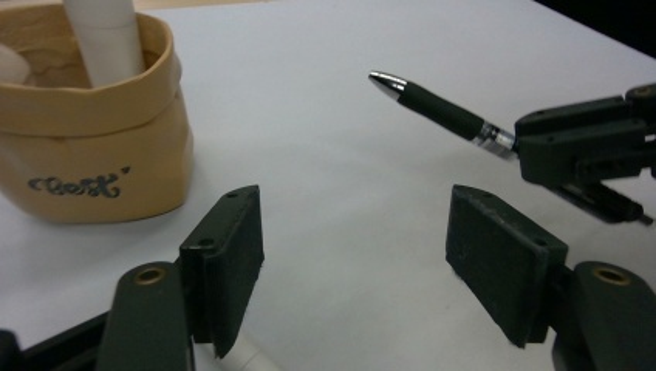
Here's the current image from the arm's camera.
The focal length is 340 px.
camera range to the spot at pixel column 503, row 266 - 3 inches
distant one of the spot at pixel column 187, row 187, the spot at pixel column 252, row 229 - the spot at pixel column 187, row 187
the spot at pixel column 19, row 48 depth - 6 inches
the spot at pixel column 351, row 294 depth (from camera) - 6 inches
